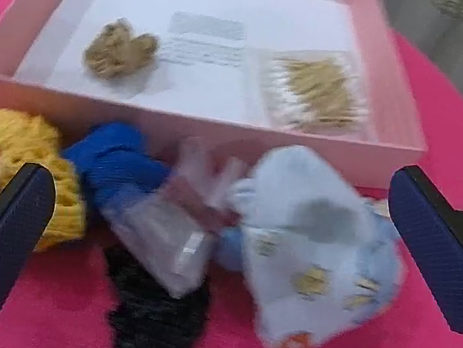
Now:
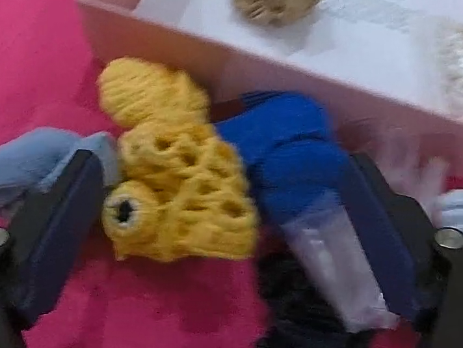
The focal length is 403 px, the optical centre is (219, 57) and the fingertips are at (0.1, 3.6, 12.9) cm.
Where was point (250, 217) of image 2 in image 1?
[79, 208]
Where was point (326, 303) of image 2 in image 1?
[150, 274]
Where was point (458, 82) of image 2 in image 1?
[274, 99]
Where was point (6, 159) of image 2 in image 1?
out of view
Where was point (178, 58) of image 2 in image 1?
[42, 107]
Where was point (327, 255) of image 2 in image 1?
[137, 233]
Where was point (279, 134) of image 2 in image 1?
[100, 149]
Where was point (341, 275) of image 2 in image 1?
[151, 248]
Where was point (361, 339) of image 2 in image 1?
[193, 307]
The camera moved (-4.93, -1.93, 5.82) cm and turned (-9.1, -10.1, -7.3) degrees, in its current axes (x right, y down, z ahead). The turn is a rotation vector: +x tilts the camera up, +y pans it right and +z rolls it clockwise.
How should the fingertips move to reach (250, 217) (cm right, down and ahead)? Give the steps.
Same point in image 1: (79, 208)
Lens distortion: too large to triangulate
Depth: about 12.6 cm
Right of the camera: about 1.0 cm
Down from the camera: about 5.3 cm
Offset = (right, down, depth) - fingertips = (1.0, 5.3, 12.6) - (0.1, 3.6, 12.9) = (0.9, 1.7, -0.3) cm
Between the fingers? maybe
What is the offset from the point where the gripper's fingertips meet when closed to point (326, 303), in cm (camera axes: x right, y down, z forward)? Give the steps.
Same point in image 1: (150, 274)
Lens distortion: too large to triangulate
Depth: about 12.3 cm
Right of the camera: about 3.9 cm
Down from the camera: about 8.9 cm
Offset = (right, down, depth) - fingertips = (3.9, 8.9, 12.3) - (0.1, 3.6, 12.9) = (3.8, 5.3, -0.6) cm
Between the fingers? no
